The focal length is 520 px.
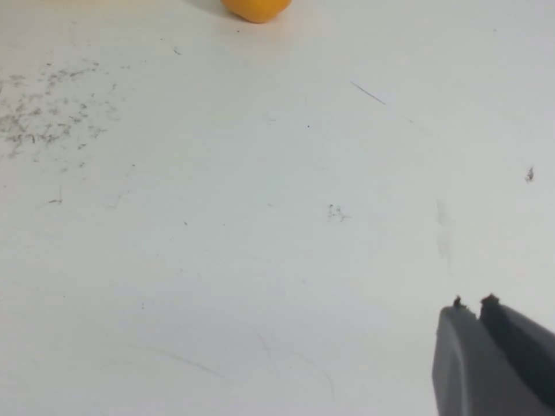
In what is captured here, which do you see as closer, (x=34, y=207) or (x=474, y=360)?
(x=474, y=360)

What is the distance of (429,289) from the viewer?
10.47 inches

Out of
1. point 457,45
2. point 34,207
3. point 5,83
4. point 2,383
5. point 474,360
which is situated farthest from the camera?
point 457,45

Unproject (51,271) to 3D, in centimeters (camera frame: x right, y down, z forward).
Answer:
(-10.7, 3.0, 24.4)

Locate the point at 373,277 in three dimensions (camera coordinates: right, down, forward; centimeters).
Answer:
(4.8, 3.5, 26.8)

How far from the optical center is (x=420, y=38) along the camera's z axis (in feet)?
1.57

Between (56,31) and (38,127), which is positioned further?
(56,31)

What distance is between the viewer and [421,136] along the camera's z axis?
36.6cm

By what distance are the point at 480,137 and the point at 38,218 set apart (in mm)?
290

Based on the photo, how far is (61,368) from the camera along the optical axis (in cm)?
21.1

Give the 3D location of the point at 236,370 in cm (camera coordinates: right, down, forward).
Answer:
(-1.7, 6.9, 22.1)

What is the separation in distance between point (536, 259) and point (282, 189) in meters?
0.14

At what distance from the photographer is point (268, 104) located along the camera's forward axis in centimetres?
37.1

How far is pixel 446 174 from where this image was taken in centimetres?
33.8

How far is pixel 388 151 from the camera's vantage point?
348 millimetres

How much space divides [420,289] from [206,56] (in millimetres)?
251

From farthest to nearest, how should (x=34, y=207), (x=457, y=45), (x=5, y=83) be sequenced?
(x=457, y=45)
(x=5, y=83)
(x=34, y=207)

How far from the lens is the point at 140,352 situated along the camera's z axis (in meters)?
0.22

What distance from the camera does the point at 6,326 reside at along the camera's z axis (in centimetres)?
22.1

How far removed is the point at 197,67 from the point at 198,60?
0.040 feet

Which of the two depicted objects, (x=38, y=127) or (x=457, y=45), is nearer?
(x=38, y=127)

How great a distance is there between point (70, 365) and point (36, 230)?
81mm

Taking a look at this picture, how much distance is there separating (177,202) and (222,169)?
0.132 ft
